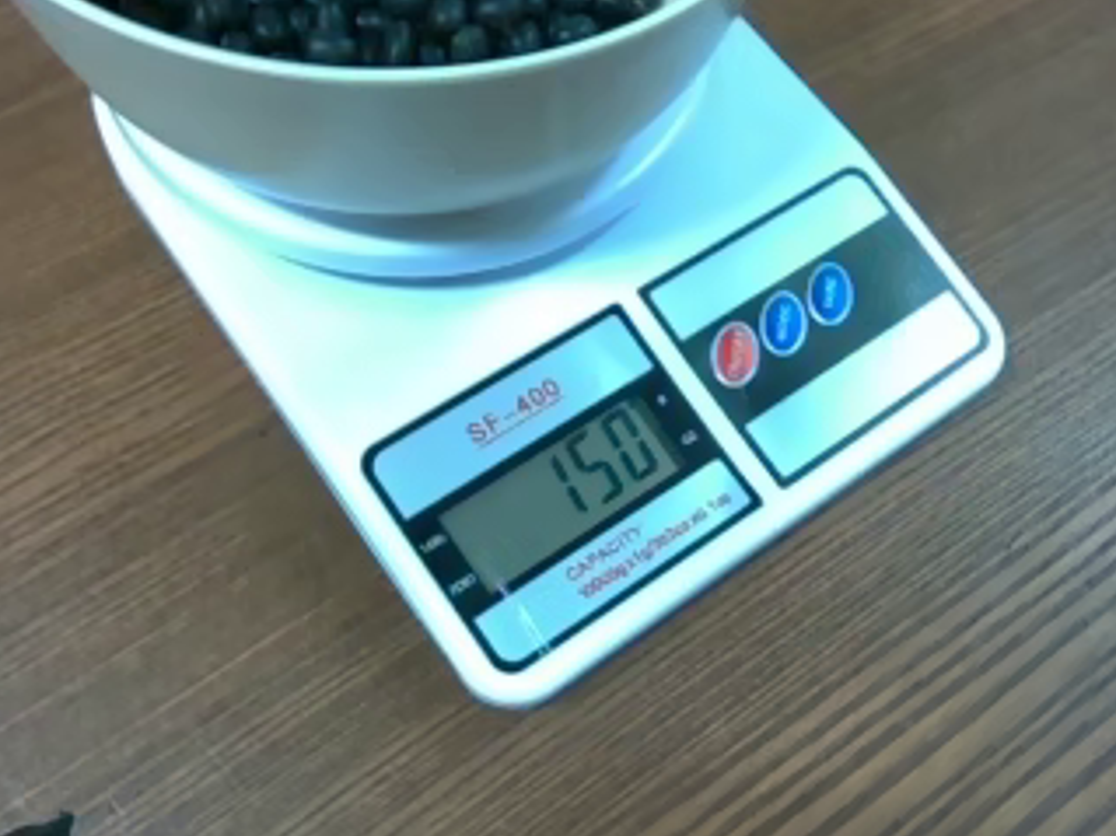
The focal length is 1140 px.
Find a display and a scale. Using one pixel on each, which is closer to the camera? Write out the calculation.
Display: at (582, 491), depth ≈ 24.1 cm
Scale: at (729, 159), depth ≈ 27.1 cm
Comparison: 24.1 < 27.1
Closer: display
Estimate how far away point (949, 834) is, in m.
0.245
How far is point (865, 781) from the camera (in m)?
0.246
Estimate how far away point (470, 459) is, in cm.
23.8
